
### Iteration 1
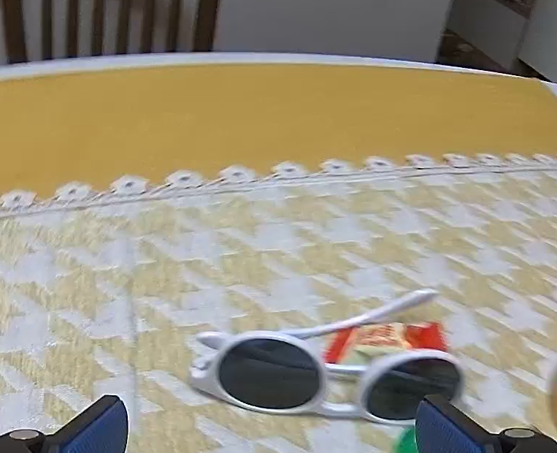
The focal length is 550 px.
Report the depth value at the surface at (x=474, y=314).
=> 28.9 centimetres.
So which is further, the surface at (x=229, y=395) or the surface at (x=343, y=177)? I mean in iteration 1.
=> The surface at (x=343, y=177).

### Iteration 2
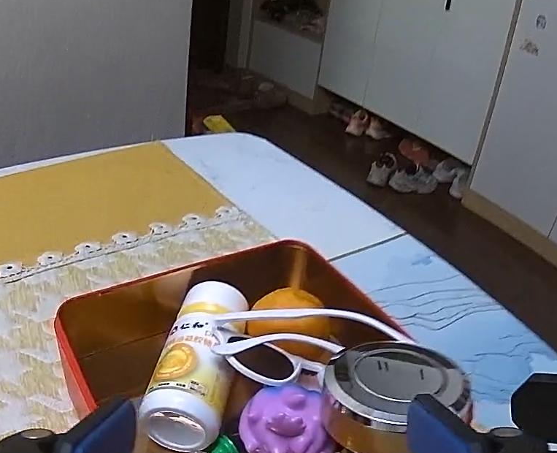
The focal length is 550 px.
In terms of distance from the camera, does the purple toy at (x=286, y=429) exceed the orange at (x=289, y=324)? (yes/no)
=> No.
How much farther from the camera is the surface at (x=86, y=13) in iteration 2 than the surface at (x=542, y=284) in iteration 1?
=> 82.7 centimetres.
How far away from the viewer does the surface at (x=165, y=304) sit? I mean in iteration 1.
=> 26.2 centimetres.
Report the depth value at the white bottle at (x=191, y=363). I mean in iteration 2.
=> 28.8 centimetres.
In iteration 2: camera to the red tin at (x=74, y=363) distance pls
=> 26.6 centimetres.
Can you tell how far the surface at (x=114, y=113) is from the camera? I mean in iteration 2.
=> 132.3 centimetres.
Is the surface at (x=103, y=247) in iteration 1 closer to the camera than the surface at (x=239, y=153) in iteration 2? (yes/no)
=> Yes.
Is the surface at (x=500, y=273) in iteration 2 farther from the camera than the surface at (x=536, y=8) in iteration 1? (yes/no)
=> No.
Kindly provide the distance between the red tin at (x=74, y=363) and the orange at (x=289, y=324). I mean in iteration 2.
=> 12.8 centimetres.
